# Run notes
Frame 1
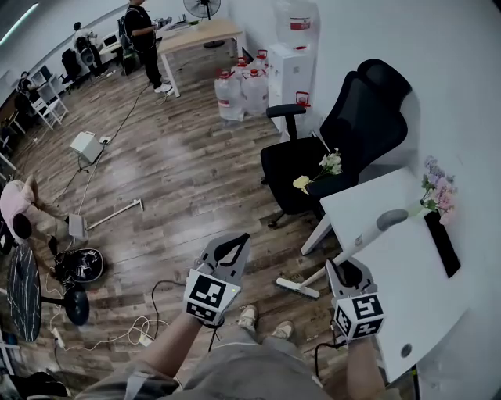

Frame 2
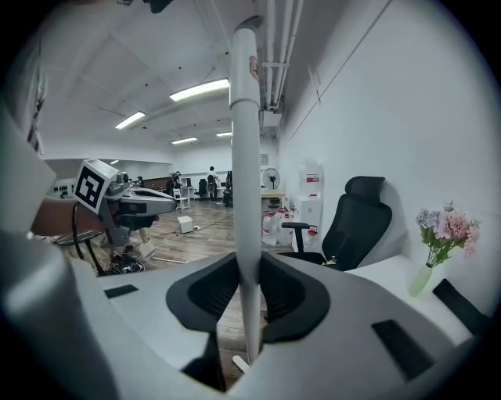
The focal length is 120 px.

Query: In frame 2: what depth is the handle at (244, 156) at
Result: 0.3 ft from the camera.
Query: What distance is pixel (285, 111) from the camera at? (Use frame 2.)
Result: That's 10.0 ft.
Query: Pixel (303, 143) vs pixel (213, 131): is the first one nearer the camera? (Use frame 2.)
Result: yes
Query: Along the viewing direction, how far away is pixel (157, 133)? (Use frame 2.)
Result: Pixel (157, 133) sits about 14.5 ft away.
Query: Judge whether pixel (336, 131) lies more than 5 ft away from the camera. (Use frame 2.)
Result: no
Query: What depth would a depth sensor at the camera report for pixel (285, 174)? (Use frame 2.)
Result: I'd say 12.9 ft.
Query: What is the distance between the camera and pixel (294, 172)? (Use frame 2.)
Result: It's 9.3 ft away.
